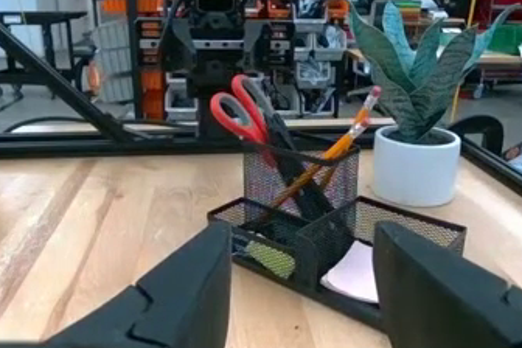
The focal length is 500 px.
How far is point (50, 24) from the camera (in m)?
4.688
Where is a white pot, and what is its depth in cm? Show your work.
Pixel: (414, 167)
Edges: (373, 165), (455, 168)
Span in pixels = √((455 - 373)² + (168 - 165)²) = 82 px
True span ≈ 9.2 cm
Distance from the camera = focal length · true span / span in pixels = 500 · 9.2 / 82 = 56.1 cm
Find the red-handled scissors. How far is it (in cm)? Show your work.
Pixel: (244, 101)
Edges: (229, 93), (266, 136)
Span in pixels = √((266 - 229)² + (136 - 93)²) = 57 px
True span ≈ 5.7 cm
Distance from the camera = focal length · true span / span in pixels = 500 · 5.7 / 57 = 50.0 cm
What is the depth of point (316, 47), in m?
2.274
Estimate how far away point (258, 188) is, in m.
0.494
